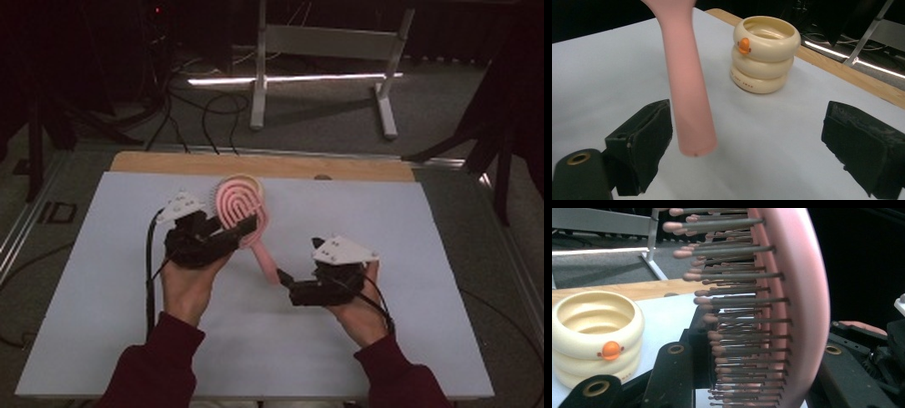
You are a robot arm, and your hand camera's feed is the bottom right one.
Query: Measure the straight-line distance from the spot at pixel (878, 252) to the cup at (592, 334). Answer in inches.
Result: about 42.7 in
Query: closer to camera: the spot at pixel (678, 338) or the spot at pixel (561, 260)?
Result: the spot at pixel (678, 338)
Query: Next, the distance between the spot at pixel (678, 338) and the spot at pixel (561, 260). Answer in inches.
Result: about 62.4 in
